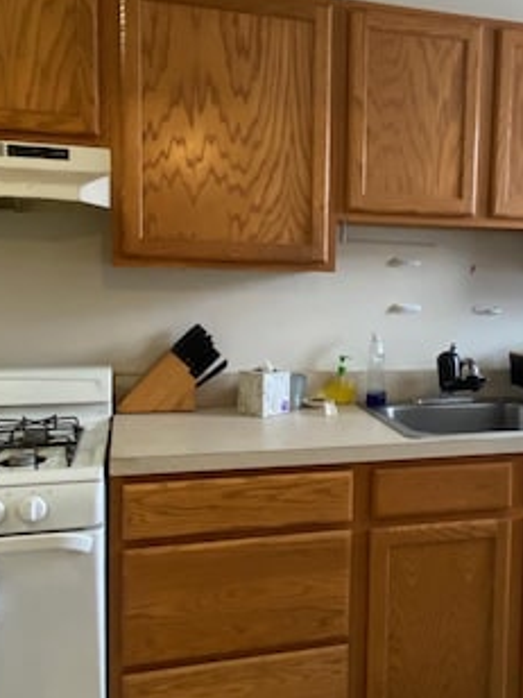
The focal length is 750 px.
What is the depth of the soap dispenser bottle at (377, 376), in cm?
260.2
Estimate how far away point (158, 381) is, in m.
2.297
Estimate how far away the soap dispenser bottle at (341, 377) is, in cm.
253.9
